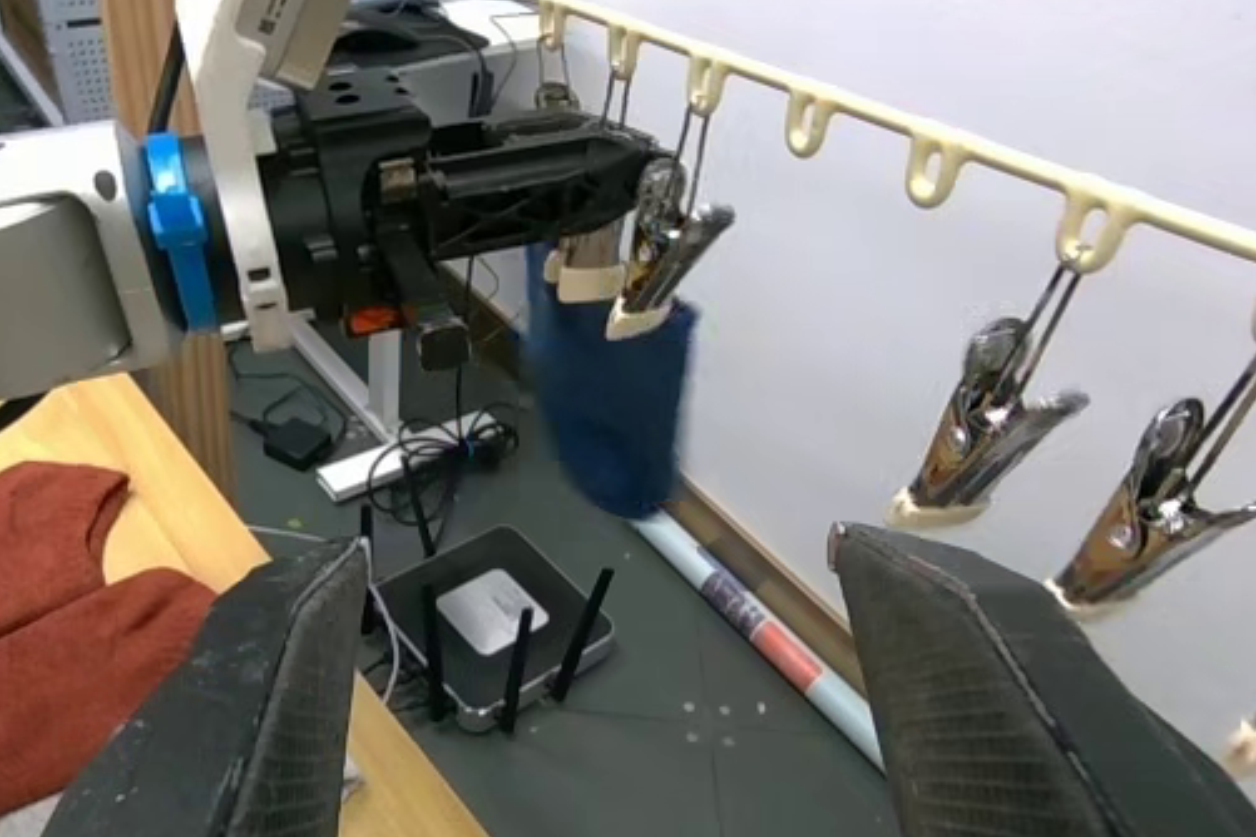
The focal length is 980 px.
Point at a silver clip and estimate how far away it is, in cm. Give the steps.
Location: (1151, 525)
Endpoints: (1143, 436), (1207, 543)
Span in pixels = sqrt((1207 - 1143)^2 + (543 - 436)^2) = 125 px
True span ≈ 2.7 cm
Distance = focal length * true span / span in pixels = 980 * 2.7 / 125 = 21.2 cm
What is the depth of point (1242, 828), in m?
0.06
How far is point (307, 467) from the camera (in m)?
1.38
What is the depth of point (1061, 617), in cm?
7.6
